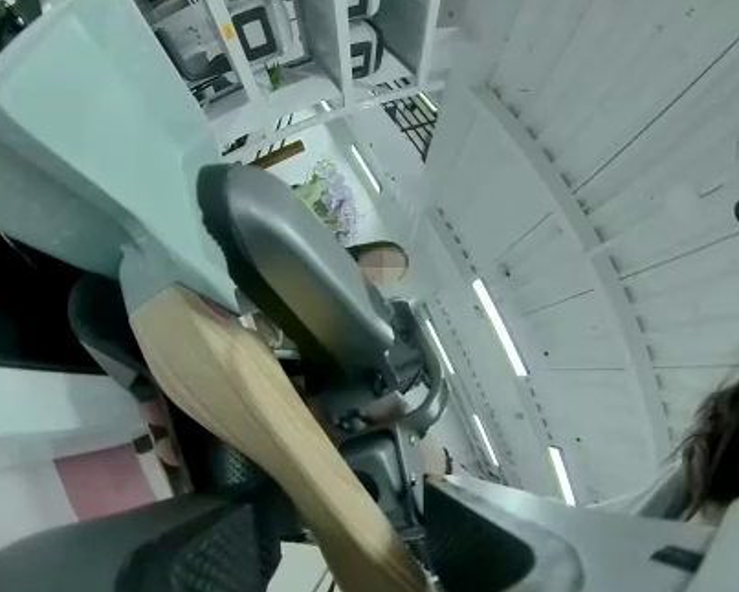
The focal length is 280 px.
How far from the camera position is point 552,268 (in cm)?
244.9

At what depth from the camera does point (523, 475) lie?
13.963 feet

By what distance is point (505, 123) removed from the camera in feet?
6.712

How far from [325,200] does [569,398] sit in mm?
3621

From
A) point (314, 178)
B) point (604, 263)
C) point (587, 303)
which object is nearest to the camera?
point (314, 178)

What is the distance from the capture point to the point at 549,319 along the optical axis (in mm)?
2757

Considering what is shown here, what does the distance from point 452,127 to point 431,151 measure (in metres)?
0.611

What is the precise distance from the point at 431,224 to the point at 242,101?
3562 millimetres

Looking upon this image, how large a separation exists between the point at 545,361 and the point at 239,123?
12.355 ft

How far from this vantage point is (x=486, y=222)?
3.239 metres

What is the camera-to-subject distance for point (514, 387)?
386.3 centimetres

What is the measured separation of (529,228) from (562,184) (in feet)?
2.311

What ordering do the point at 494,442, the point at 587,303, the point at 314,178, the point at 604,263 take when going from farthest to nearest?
the point at 494,442 > the point at 587,303 > the point at 604,263 > the point at 314,178

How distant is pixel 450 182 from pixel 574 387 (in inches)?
116.62

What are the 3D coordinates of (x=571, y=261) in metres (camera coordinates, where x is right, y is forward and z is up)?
(1.764, 2.184, 0.363)

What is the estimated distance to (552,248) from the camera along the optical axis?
2350 millimetres

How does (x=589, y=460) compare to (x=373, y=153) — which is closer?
(x=589, y=460)

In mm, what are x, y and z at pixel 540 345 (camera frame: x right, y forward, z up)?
(2095, 3075, -543)

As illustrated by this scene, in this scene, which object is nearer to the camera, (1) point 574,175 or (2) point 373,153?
(1) point 574,175

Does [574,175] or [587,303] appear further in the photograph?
[587,303]

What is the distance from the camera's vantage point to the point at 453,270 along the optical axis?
4.407 m

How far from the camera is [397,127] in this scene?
4.530 metres

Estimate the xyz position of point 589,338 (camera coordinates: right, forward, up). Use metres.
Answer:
(2.079, 2.226, -0.319)
